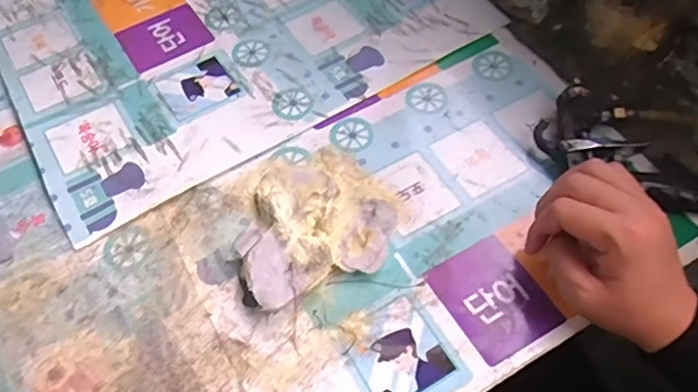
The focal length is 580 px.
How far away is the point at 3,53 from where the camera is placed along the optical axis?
599mm

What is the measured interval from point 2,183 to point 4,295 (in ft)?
0.371

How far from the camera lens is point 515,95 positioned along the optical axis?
53.2cm

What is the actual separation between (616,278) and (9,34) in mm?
630

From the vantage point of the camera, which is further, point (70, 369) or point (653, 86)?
point (653, 86)

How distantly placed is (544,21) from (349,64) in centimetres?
19.5

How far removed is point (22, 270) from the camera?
0.463 metres

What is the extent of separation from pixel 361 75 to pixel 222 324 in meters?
0.271

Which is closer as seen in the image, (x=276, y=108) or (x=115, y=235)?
(x=115, y=235)

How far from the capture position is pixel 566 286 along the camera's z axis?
390mm

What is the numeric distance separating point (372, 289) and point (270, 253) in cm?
8.3

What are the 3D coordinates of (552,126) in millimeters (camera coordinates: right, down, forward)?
(175, -60, 494)

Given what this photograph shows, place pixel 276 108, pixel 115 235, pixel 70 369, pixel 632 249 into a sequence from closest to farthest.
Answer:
pixel 632 249 → pixel 70 369 → pixel 115 235 → pixel 276 108

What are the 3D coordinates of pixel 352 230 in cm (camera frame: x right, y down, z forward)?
(0.3, 2.7, 46.0)

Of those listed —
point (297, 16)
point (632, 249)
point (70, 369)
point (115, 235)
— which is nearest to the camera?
point (632, 249)

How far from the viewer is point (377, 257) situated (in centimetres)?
44.7

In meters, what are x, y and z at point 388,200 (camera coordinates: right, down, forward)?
(0.033, 0.004, 0.486)

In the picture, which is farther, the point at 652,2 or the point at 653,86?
the point at 653,86

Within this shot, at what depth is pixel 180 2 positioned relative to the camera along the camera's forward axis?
619 mm

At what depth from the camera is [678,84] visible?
504 mm

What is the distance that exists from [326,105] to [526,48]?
202 millimetres

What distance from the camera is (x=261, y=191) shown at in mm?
483

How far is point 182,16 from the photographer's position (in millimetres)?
613
